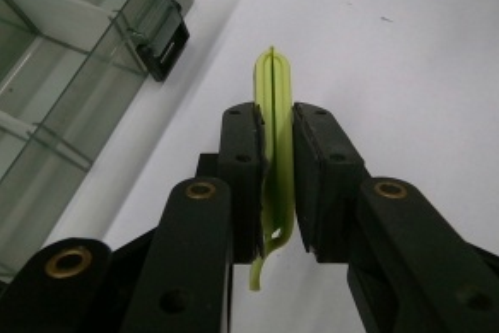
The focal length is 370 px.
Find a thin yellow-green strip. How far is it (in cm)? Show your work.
Location: (275, 111)
Edges: (272, 252), (275, 50)
Size in pixels = √((275 − 272)² + (252 − 50)²) = 202 px
Physical size ≈ 5.2 cm
Depth = focal length × physical size ÷ size in pixels = 370 × 5.2 ÷ 202 = 9.5 cm
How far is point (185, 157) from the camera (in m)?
0.155
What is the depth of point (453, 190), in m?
0.145
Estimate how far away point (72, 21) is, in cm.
15.1
